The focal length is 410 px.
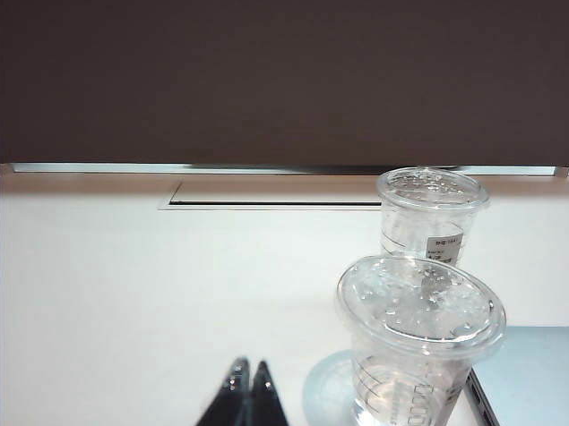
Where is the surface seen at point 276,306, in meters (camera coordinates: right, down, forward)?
(-0.008, 0.092, 0.401)

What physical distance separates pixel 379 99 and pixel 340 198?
0.180 m

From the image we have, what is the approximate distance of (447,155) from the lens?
729 mm

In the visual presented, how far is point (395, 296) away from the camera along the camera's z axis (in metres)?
0.238

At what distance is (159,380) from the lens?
32.0cm

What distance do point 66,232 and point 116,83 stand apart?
0.258 metres

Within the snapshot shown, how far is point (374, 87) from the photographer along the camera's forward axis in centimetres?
66.7

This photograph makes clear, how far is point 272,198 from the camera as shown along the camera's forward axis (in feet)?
2.131

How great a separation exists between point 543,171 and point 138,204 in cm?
72.0

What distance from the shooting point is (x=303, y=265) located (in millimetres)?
469

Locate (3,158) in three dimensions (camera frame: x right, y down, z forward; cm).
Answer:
(-48.2, -9.3, 71.0)

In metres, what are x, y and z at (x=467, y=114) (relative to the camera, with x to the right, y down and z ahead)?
(0.312, -0.169, 0.693)

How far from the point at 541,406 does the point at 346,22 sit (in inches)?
21.72

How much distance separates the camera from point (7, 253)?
489mm

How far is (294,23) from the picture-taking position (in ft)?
2.029

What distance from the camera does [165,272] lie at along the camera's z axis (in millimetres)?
455

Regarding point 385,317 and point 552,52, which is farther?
point 552,52

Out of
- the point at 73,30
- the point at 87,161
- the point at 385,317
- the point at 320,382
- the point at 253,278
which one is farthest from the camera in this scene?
the point at 87,161

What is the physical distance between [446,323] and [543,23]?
0.627m

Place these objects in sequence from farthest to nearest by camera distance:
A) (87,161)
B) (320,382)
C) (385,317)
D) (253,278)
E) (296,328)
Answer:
1. (87,161)
2. (253,278)
3. (296,328)
4. (320,382)
5. (385,317)

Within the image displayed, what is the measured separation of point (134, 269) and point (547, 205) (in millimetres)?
615

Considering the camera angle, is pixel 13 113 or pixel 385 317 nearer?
pixel 385 317
